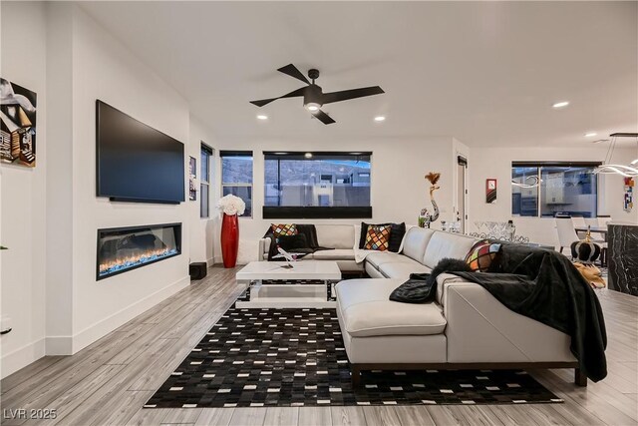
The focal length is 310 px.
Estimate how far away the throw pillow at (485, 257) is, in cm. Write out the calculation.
Edge pixels: (490, 240), (472, 270)
Physical size ≈ 26.9 cm
Size in pixels = √((490 - 472)² + (270 - 240)²) = 35 px
Depth = focal length × physical size / size in pixels = 310 × 26.9 / 35 = 238.3 cm
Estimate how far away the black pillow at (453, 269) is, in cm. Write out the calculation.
Edge pixels: (429, 276), (469, 264)
Physical size ≈ 29.5 cm
Size in pixels = √((469 - 429)² + (276 - 264)²) = 42 px
Depth = focal length × physical size / size in pixels = 310 × 29.5 / 42 = 217.7 cm
